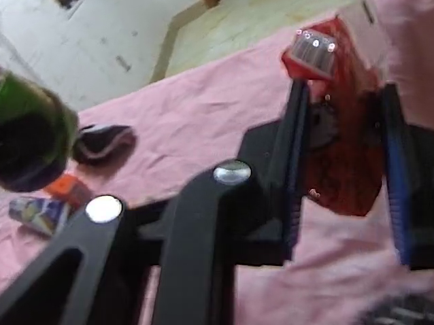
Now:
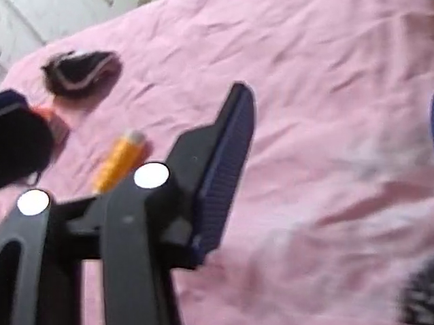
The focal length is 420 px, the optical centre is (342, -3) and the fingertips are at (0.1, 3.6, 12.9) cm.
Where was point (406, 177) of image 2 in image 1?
[361, 235]
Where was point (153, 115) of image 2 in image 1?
[164, 182]
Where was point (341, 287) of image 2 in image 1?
[305, 320]
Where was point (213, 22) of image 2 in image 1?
[215, 101]
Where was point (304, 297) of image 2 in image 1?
out of view
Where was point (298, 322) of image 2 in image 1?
out of view
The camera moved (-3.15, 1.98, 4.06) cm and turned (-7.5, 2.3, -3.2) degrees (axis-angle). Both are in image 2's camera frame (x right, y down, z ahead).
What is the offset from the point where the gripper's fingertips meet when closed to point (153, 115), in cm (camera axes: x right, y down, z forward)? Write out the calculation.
In image 1: (164, 182)
Lens distortion: too large to triangulate
Estimated depth ~ 26.8 cm
Right of the camera ~ -13.4 cm
Down from the camera ~ 8.4 cm
From the fingertips = (right, down, depth) - fingertips = (-13.4, 8.4, 26.8) - (0.1, 3.6, 12.9) = (-13.5, 4.8, 13.9) cm
Between the fingers? no
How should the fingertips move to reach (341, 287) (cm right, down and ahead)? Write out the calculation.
In image 1: (305, 320)
Lens distortion: too large to triangulate
Estimated depth ~ 13.1 cm
Right of the camera ~ 0.0 cm
Down from the camera ~ 11.0 cm
From the fingertips = (right, down, depth) - fingertips = (0.0, 11.0, 13.1) - (0.1, 3.6, 12.9) = (-0.1, 7.4, 0.2) cm
Between the fingers? no
